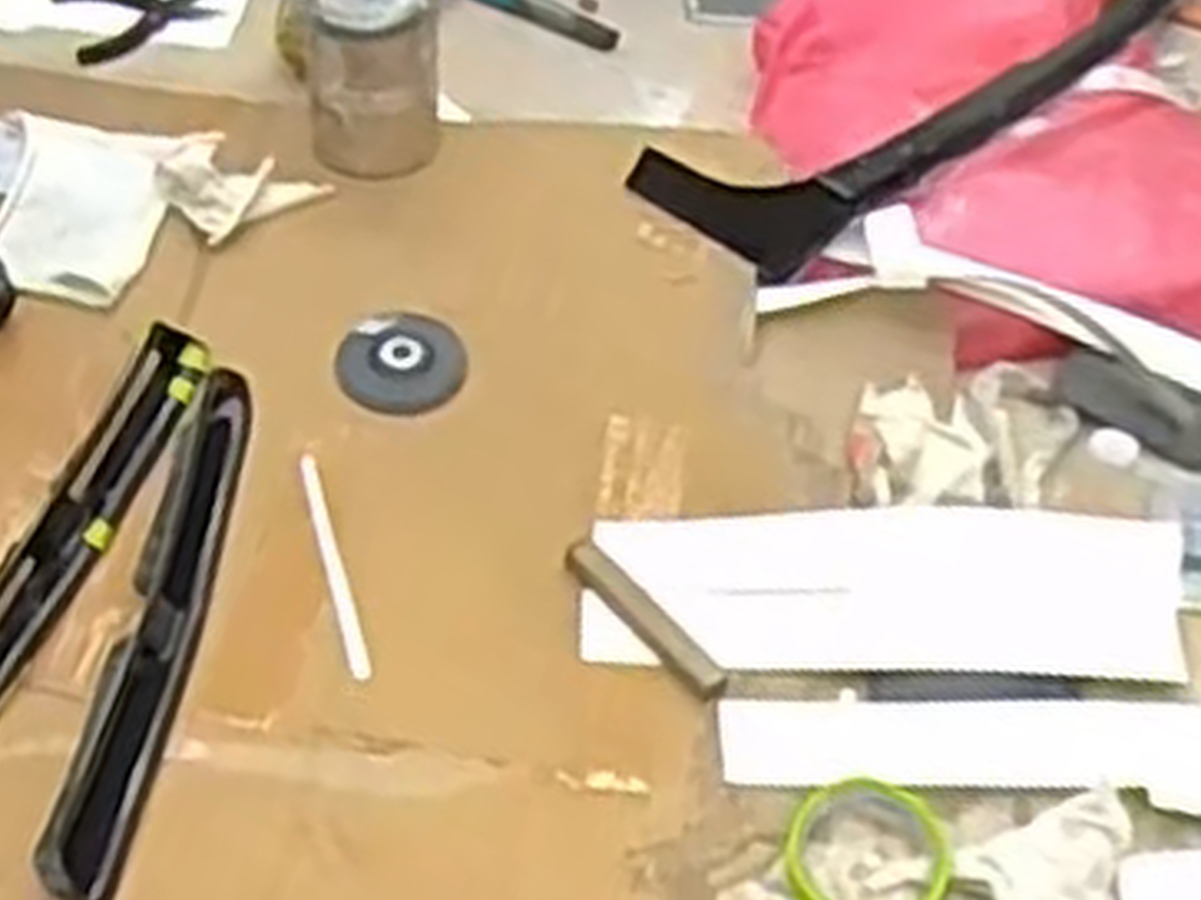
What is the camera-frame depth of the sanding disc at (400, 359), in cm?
135.3
